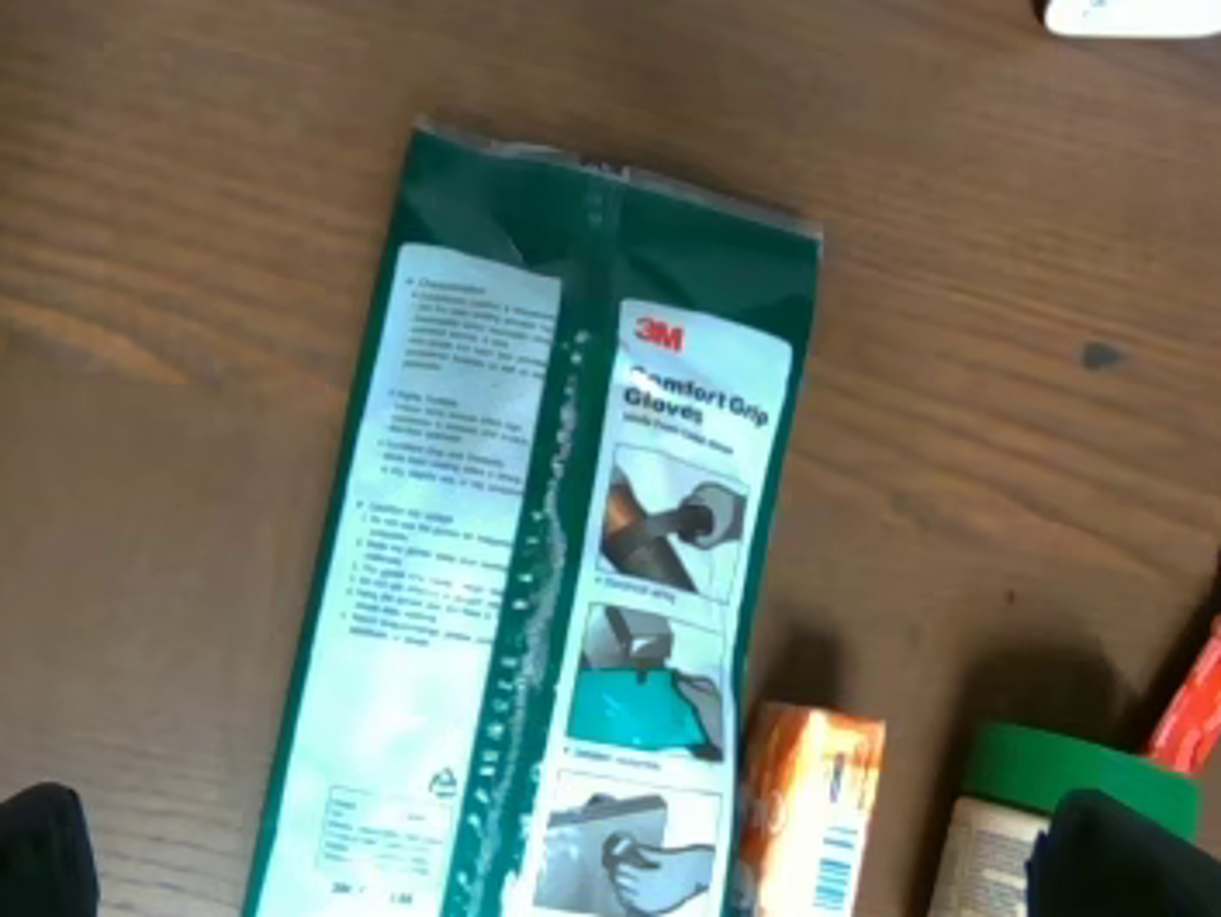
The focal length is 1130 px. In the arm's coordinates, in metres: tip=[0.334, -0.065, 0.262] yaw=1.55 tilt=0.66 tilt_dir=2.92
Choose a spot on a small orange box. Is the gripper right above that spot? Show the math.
Small orange box: at (811, 749)
Spot straight below the gripper: (425, 724)
Offset right in the image: about 0.109 m
Offset up in the image: about -0.006 m
Image right, in the arm's axes = (cos(yaw), sin(yaw)) = (cos(1.55), sin(1.55)) = (0.021, 1.000)
Image up, in the arm's axes = (-sin(yaw), cos(yaw)) = (-1.000, 0.021)
Move = offset right * image right + offset up * image up = 0.109 * (0.021, 1.000) + (-0.006) * (-1.000, 0.021) = (0.008, 0.109) m
Target = tip + move = (0.334, -0.065) + (0.008, 0.109) = (0.342, 0.044) m
Distance to move = sqrt(0.008^2 + 0.109^2) = 0.109 m
Lined up (within 0.02 m)? 0.109 >= 0.02, so no
